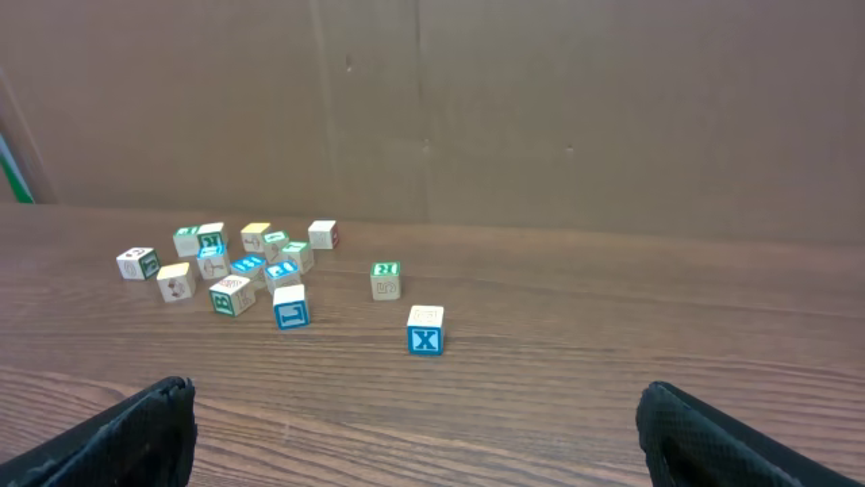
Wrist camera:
One person says the soccer-ball block near (425, 326) is left of the pale patterned cube near (176, 279) in the camera view; another says right. Which word did the correct person use: left or right?
Answer:
Right.
Which direction should a lid resting on the soccer-ball block near (425, 326) be shifted in the image to cover the plain pale cube near (137, 261) instead, right or left?
Answer:
Left.
